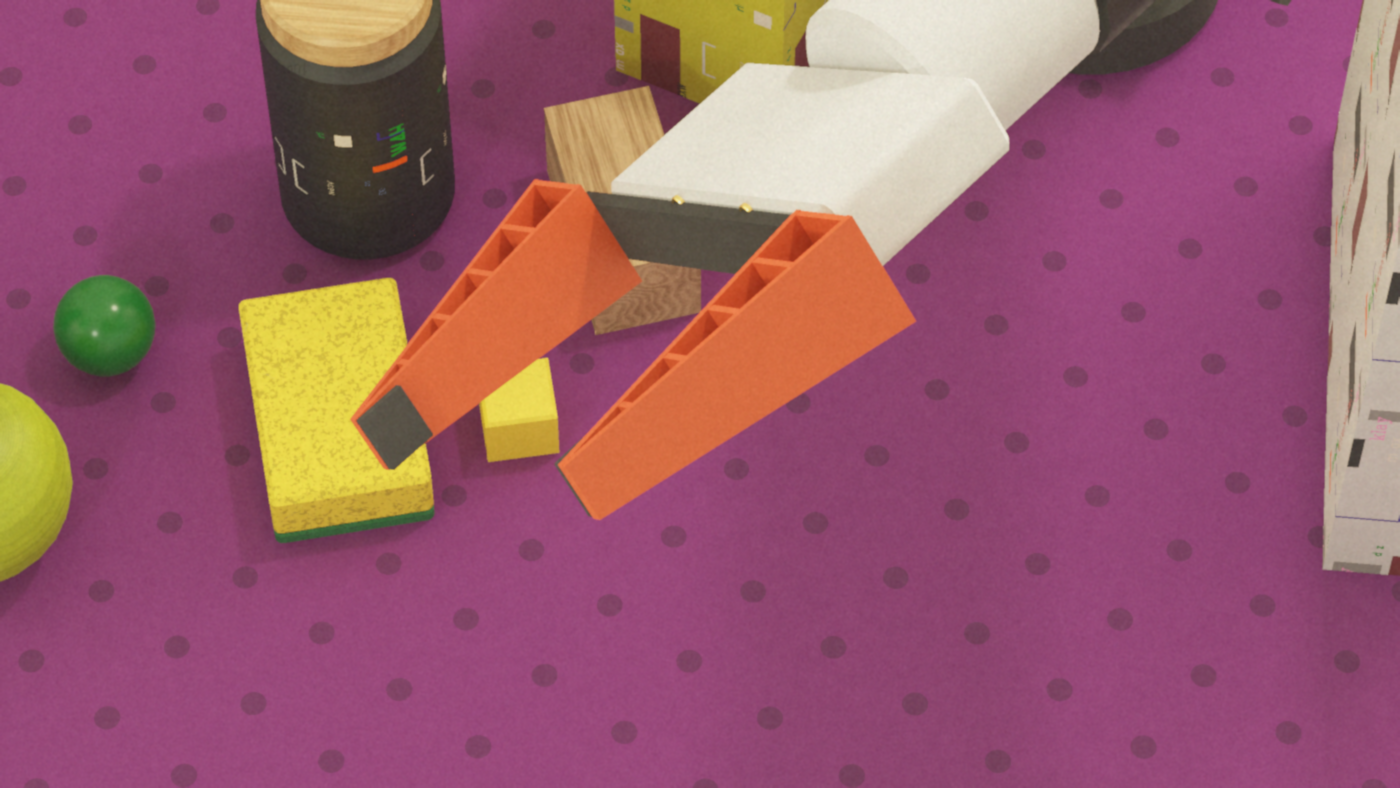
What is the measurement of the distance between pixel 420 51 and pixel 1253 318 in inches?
12.65

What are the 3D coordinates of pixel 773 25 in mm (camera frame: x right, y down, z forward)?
(27, -133, 1619)

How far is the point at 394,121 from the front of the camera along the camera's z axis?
5.157ft

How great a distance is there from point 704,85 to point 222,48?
0.185 meters

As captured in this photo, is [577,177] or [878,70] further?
[577,177]

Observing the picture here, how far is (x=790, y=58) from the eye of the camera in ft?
5.392

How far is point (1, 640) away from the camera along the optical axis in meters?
1.561

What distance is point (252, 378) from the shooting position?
5.203 feet

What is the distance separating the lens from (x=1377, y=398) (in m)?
1.479

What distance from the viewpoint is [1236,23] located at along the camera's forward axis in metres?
1.703

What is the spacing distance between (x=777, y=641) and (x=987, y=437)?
11.3 centimetres

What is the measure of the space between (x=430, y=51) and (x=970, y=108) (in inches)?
16.48

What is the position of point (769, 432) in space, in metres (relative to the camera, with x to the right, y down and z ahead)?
(0.025, 0.014, 1.606)

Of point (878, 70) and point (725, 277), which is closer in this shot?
point (878, 70)

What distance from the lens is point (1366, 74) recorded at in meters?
1.562

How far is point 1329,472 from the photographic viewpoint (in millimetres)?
1579

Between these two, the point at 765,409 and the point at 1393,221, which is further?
the point at 1393,221
